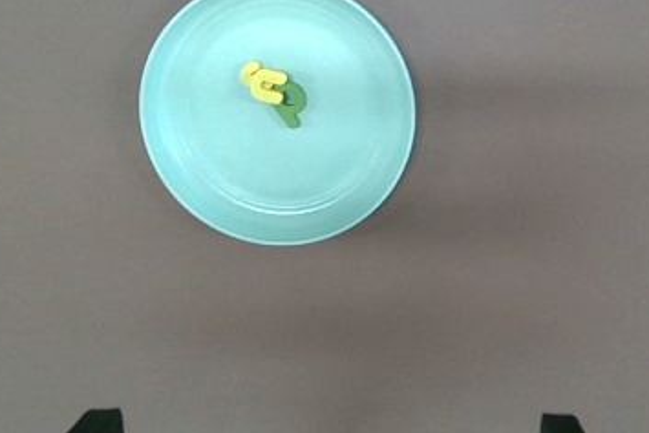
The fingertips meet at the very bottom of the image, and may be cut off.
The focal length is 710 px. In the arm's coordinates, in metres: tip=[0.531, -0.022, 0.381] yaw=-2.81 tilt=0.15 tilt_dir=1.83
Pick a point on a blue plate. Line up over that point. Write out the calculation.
Blue plate: at (265, 181)
Where the gripper would land: (372, 120)
Error right in the image ≈ -0.083 m
Error up in the image ≈ -0.048 m
Image right, in the arm's axes = (cos(yaw), sin(yaw)) = (cos(-2.81), sin(-2.81)) = (-0.946, -0.326)
Image up, in the arm's axes = (-sin(yaw), cos(yaw)) = (0.326, -0.946)
Move = error right × image right + error up × image up = -0.083 × (-0.946, -0.326) + (-0.048) × (0.326, -0.946) = (0.063, 0.072) m
Target = tip + move = (0.531, -0.022) + (0.063, 0.072) = (0.594, 0.050) m
Distance to move = √(0.063² + 0.072²) = 0.096 m
Lined up already (within 0.02 m)? 0.096 ≥ 0.02, so no
